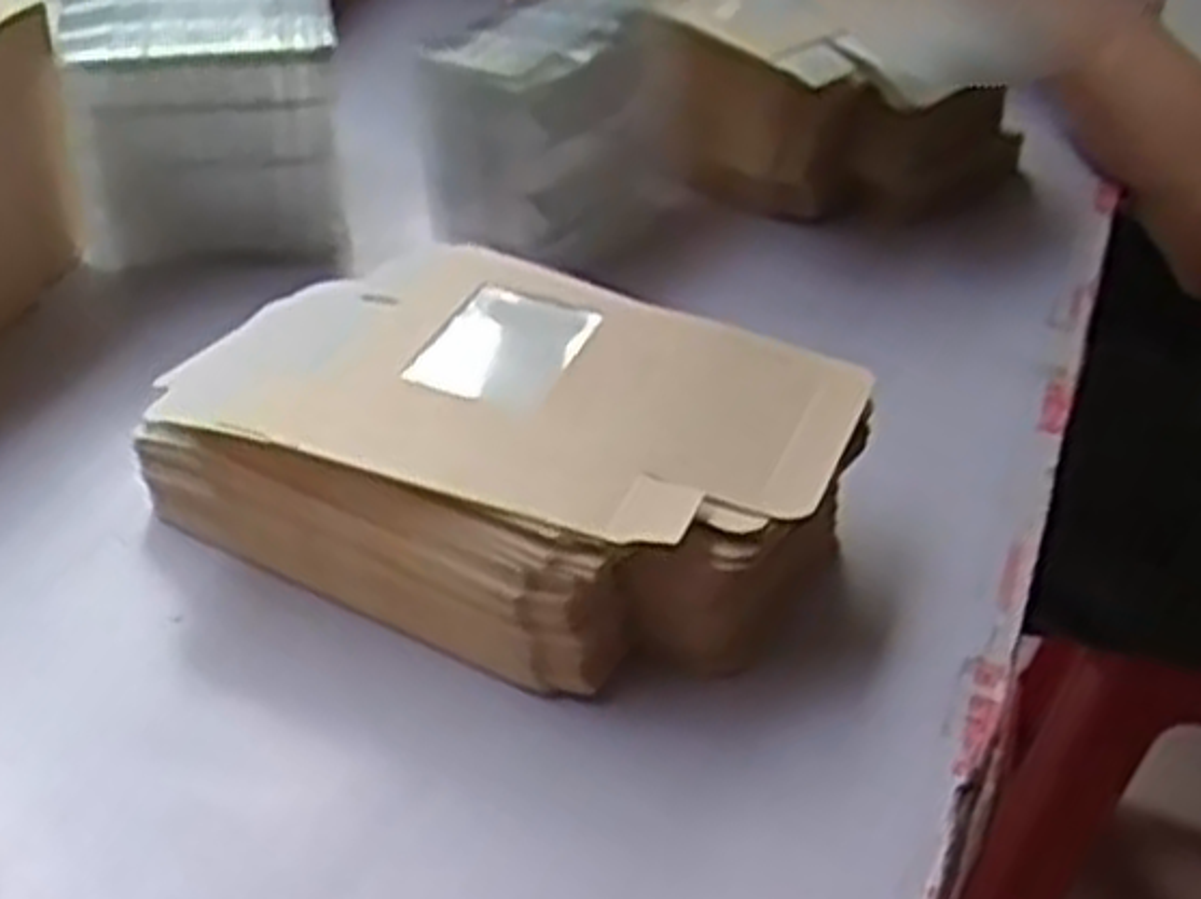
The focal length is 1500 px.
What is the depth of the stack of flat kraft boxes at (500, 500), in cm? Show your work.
Edge pixels: (178, 366), (819, 568)
True size ≈ 21.6 cm
Apparent size = √((819 - 178)² + (568 - 366)²) = 672 px
Distance = focal length × true size / apparent size = 1500 × 21.6 / 672 = 48.2 cm
